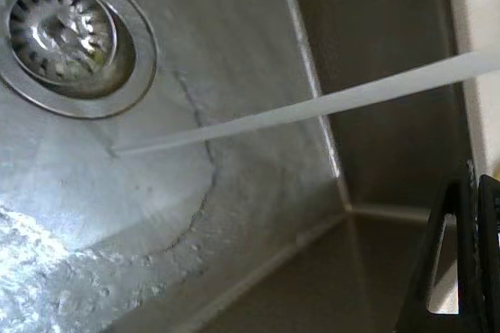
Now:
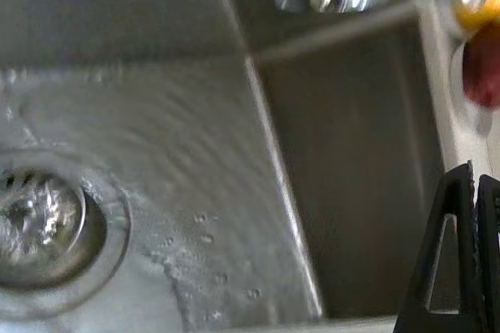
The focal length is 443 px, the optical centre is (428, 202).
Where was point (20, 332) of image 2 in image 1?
[68, 128]
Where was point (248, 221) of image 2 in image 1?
[267, 72]
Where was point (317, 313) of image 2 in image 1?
[334, 174]
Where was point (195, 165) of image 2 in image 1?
[215, 8]
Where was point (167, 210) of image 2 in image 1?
[189, 46]
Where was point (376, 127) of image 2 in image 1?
out of view
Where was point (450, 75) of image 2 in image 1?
out of view
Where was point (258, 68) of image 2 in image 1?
out of view
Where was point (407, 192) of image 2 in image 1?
[417, 49]
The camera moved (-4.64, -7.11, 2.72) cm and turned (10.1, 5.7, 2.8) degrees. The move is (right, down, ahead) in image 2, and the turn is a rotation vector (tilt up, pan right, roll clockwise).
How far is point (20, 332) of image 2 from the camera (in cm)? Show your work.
Match in image 1: (68, 128)
Lens distortion: too large to triangulate
Depth ~ 29.1 cm
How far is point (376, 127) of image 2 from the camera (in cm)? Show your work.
Match in image 1: out of view, so can't triangulate
Depth ~ 48.3 cm
